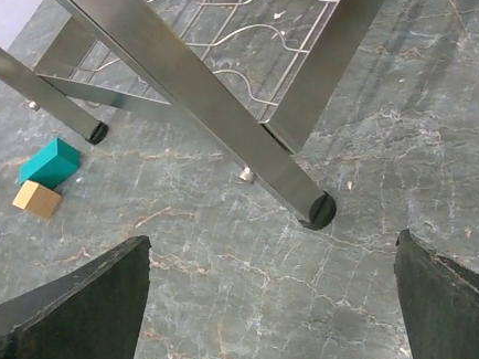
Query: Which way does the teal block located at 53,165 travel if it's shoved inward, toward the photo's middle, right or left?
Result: right
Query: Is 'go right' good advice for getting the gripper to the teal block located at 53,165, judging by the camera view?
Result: no
